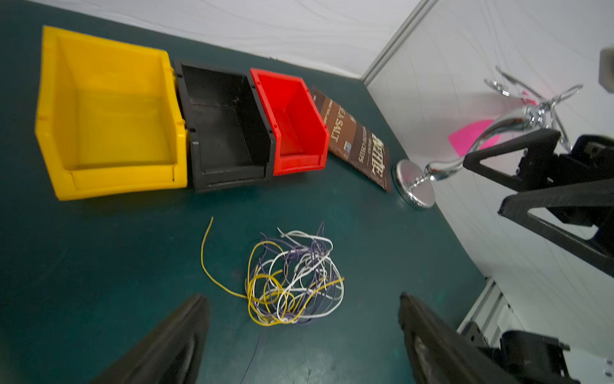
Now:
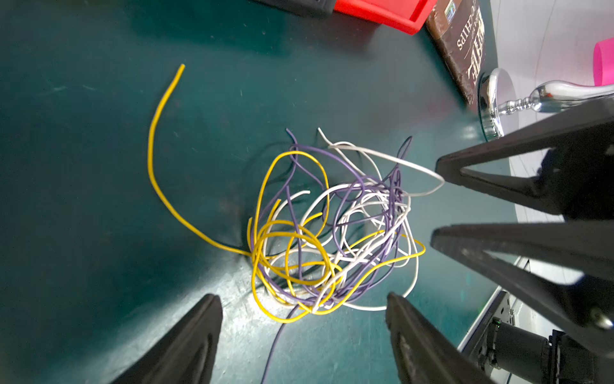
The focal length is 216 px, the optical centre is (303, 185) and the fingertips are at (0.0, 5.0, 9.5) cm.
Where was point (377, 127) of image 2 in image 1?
[314, 217]
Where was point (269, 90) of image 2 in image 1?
[250, 216]
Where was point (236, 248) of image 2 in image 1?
[240, 294]
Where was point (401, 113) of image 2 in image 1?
[330, 205]
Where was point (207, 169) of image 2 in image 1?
[224, 258]
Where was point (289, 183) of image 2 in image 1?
[263, 257]
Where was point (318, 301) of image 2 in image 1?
[282, 315]
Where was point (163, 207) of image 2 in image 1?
[208, 278]
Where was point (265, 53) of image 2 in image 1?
[247, 200]
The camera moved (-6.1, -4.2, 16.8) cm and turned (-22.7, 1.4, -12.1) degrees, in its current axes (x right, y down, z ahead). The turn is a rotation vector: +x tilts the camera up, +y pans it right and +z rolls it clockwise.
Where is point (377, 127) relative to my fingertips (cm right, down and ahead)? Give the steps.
Match in image 1: (314, 217)
Lens distortion: small
Corrected for the turn = (314, 217) rotated by (22.7, -1.4, 12.1) degrees = (311, 132)
Disparity in x = 311 - 377 = -66 px
Pixels from centre = 311 - 303 = 8 px
Depth = (focal length * move right - pixels from centre * move ahead) / disparity = (216 * (-6.1) - 8 * 16.8) / (-66) = (-1317.6 - 134.4) / (-66) = -1452 / (-66) = 22.0 cm
Right of the camera: about 7.5 cm
Down from the camera: about -5.5 cm
Offset = (right, down, depth) - fingertips = (7.5, -5.5, 22.0) - (0.0, 5.0, 9.5) = (7.5, -10.5, 12.5) cm
Is that point where the fingertips would close? no
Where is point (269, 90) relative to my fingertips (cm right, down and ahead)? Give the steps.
Match in image 1: (250, 216)
Lens distortion: small, but non-square pixels can throw off triangulation
Estimated depth: about 15.5 cm
Right of the camera: about -2.4 cm
Down from the camera: about -6.4 cm
Offset = (right, down, depth) - fingertips = (-2.4, -6.4, 15.5) - (0.0, 5.0, 9.5) = (-2.4, -11.4, 6.0) cm
Is that point where the fingertips would close? no
